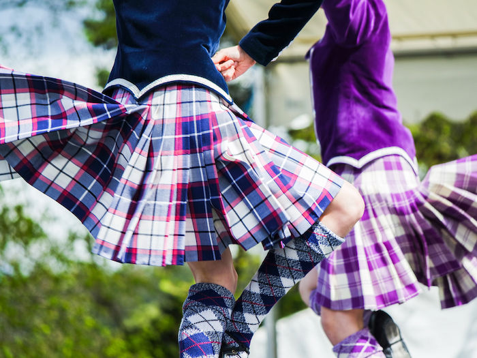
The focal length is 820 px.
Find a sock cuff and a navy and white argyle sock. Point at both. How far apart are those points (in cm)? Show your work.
Sock cuff: pixel (210, 294), depth ≈ 173.1 cm
Navy and white argyle sock: pixel (277, 281), depth ≈ 173.1 cm
Difference in the image plane ≈ 14.2 cm
Depth difference = 173.1 - 173.1 = 0.0 cm
Distance = √(difference in the image plane² + depth difference²) = √(14.2² + 0.0²) = 14.2 cm
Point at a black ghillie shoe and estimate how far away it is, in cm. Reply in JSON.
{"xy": [388, 335], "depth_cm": 211.8}
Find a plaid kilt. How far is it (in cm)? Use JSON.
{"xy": [405, 236], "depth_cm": 210.0}
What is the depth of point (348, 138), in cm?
212.6
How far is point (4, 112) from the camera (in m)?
1.618
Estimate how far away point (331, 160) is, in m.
2.143
